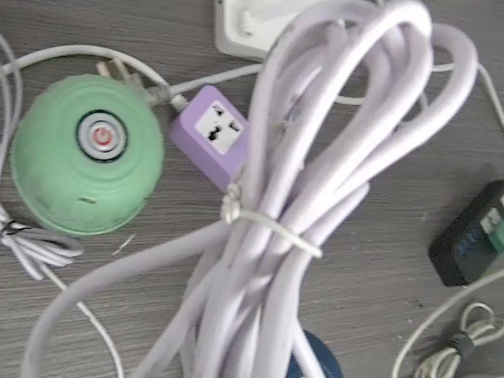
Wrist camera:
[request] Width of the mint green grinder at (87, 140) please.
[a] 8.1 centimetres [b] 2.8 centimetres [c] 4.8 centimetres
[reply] a
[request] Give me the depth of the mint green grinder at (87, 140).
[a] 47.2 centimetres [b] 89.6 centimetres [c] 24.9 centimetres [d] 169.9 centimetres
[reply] c
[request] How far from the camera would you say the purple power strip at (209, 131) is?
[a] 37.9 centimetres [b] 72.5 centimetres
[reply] a
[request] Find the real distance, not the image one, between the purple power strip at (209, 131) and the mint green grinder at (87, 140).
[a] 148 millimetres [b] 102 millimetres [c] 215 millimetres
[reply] a
